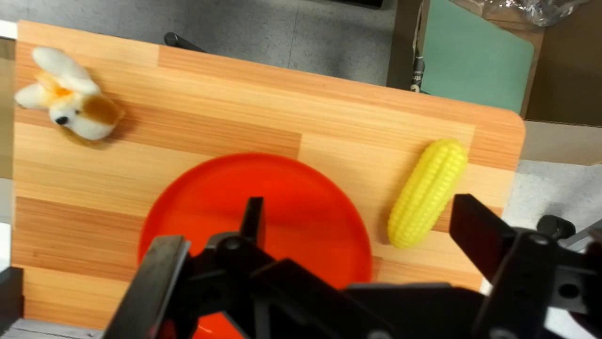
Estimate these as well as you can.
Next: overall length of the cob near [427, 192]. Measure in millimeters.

Around 97 mm.

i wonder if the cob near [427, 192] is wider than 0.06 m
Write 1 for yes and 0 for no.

0

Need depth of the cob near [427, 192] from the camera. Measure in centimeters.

Around 27.0 cm.

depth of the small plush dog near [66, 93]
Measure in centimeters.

Around 24.2 cm.

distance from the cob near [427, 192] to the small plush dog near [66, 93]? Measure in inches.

Around 10.8 in.

